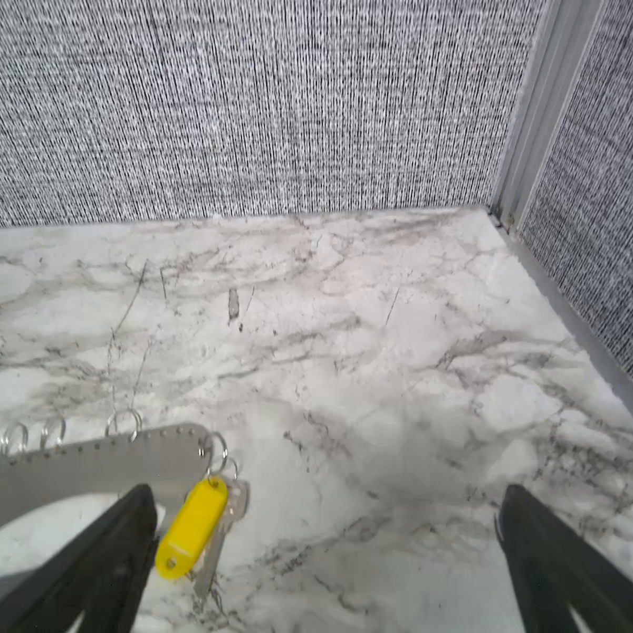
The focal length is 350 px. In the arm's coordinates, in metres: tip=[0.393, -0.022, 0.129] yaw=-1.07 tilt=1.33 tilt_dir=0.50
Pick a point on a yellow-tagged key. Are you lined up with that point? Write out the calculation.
Yellow-tagged key: pixel (193, 529)
Going straight down, the gripper lands at: (331, 615)
Gap right in the image ~ -0.074 m
Gap up in the image ~ 0.035 m
Image right, in the arm's axes = (cos(yaw), sin(yaw)) = (cos(-1.07), sin(-1.07)) = (0.480, -0.877)
Image up, in the arm's axes = (-sin(yaw), cos(yaw)) = (0.877, 0.480)
Move = gap right * image right + gap up * image up = -0.074 * (0.480, -0.877) + 0.035 * (0.877, 0.480) = (-0.005, 0.082) m
Goal = tip + move = (0.393, -0.022) + (-0.005, 0.082) = (0.388, 0.060) m
Distance to move = sqrt((-0.005)**2 + 0.082**2) = 0.082 m
Lined up (within 0.02 m)? 0.082 >= 0.02, so no
